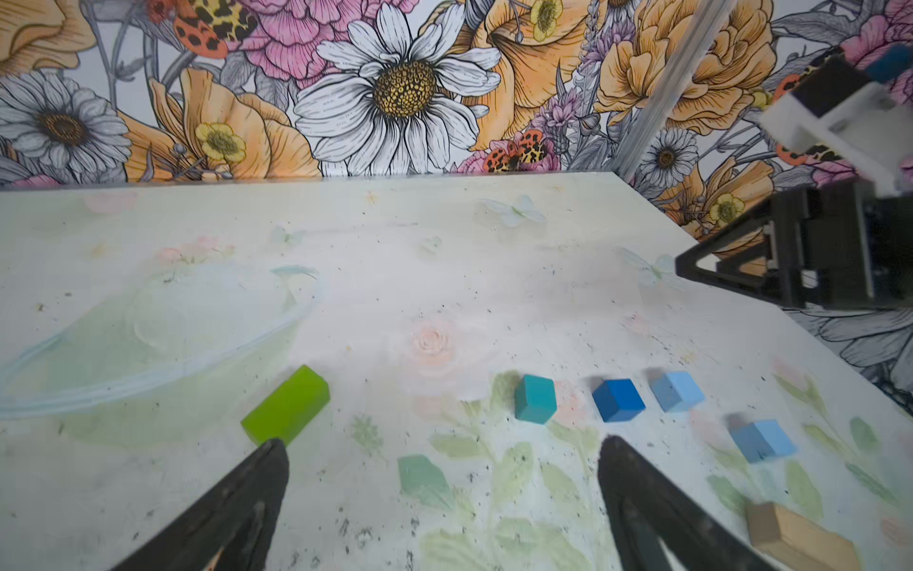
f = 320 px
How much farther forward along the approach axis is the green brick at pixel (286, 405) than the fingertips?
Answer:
About 12.6 centimeters.
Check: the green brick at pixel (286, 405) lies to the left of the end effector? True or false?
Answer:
True.
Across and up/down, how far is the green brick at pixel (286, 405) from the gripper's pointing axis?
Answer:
12.4 centimeters to the left, 11.5 centimeters down.
